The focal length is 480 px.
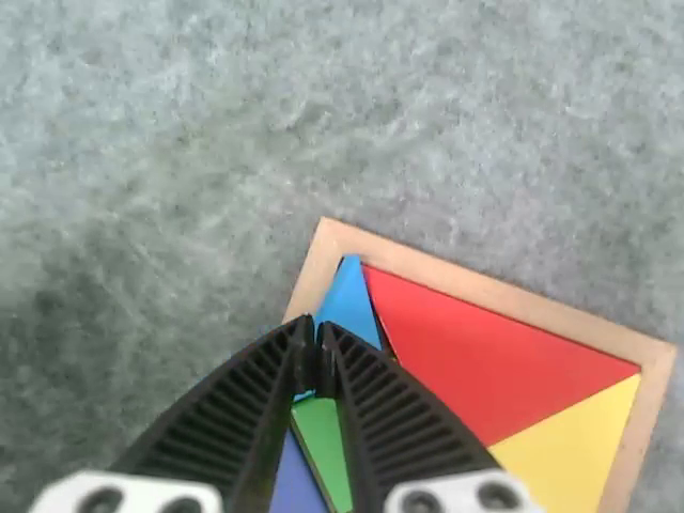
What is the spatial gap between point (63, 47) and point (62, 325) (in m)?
0.09

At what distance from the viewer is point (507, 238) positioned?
0.518 ft

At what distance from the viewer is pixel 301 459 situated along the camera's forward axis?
146 millimetres

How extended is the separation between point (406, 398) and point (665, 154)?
0.13 m

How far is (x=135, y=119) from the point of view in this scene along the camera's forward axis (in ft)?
0.50

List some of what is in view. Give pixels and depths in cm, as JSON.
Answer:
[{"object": "tray", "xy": [470, 282], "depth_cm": 15.1}]

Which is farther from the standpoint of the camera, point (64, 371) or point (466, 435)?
point (64, 371)

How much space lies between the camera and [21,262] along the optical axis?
5.85 inches

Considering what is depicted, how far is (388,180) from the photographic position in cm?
15.6

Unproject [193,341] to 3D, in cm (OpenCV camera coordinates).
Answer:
(-4.4, 2.8, 15.1)

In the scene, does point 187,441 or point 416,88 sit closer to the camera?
point 187,441

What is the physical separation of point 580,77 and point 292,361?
13.3 cm

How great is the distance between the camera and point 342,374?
0.11 meters

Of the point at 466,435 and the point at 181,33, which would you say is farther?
the point at 181,33

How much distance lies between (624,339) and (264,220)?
0.12m

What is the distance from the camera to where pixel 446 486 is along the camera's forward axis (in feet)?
0.24

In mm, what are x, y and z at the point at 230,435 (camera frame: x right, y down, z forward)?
(-19, 33, 88)

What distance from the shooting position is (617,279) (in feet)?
0.52
